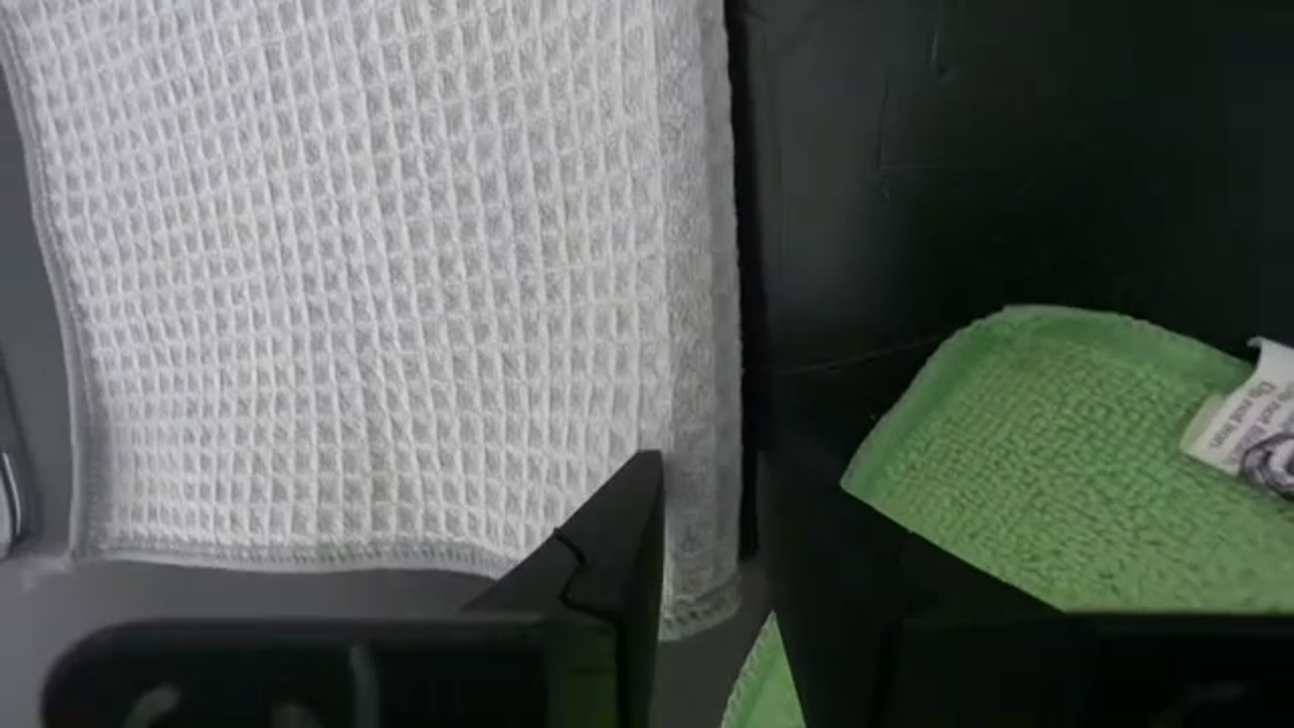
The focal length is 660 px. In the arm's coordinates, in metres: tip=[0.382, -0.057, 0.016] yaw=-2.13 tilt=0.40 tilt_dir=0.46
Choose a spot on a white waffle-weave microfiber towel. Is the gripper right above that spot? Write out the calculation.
White waffle-weave microfiber towel: at (385, 195)
Going straight down, the gripper lands at: (729, 465)
Gap right in the image ~ -0.077 m
Gap up in the image ~ 0.052 m
Image right, in the arm's axes = (cos(yaw), sin(yaw)) = (cos(-2.13), sin(-2.13)) = (-0.531, -0.848)
Image up, in the arm's axes = (-sin(yaw), cos(yaw)) = (0.848, -0.531)
Move = gap right * image right + gap up * image up = -0.077 * (-0.531, -0.848) + 0.052 * (0.848, -0.531) = (0.085, 0.038) m
New position = tip + move = (0.382, -0.057) + (0.085, 0.038) = (0.467, -0.019) m
Length of the move = sqrt(0.085**2 + 0.038**2) = 0.093 m
Lined up (within 0.02 m)? 0.093 >= 0.02, so no
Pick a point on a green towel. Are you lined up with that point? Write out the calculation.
Green towel: at (1022, 462)
Going straight down, the gripper lands at: (729, 465)
Gap right in the image ~ 0.048 m
Gap up in the image ~ 0.004 m
Image right, in the arm's axes = (cos(yaw), sin(yaw)) = (cos(-2.13), sin(-2.13)) = (-0.531, -0.848)
Image up, in the arm's axes = (-sin(yaw), cos(yaw)) = (0.848, -0.531)
Move = gap right * image right + gap up * image up = 0.048 * (-0.531, -0.848) + 0.004 * (0.848, -0.531) = (-0.022, -0.043) m
New position = tip + move = (0.382, -0.057) + (-0.022, -0.043) = (0.360, -0.100) m
Length of the move = sqrt((-0.022)**2 + (-0.043)**2) = 0.048 m
Lined up (within 0.02 m)? 0.048 >= 0.02, so no
